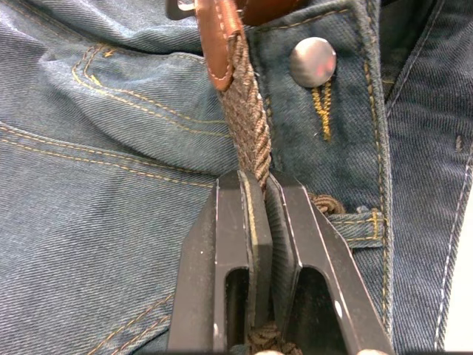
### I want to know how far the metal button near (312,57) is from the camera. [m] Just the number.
0.086

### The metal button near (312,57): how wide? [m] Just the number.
0.014

